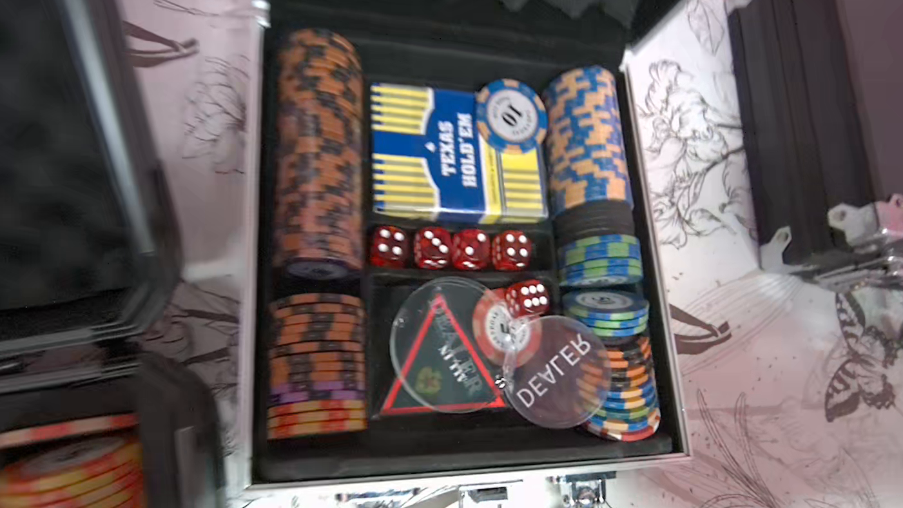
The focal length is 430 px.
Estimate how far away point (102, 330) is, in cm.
14.5
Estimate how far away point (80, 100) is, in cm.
13.4
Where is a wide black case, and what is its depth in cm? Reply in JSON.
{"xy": [4, 97], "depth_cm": 13.0}
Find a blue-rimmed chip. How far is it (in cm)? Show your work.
Position in the image: (511, 116)
Opposite edges: (511, 78), (511, 152)
Apparent size = 152 - 78 = 74 px
Actual size: about 3.7 cm
Depth = focal length * actual size / apparent size = 430 * 3.7 / 74 = 21.5 cm
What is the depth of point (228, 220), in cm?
21.5
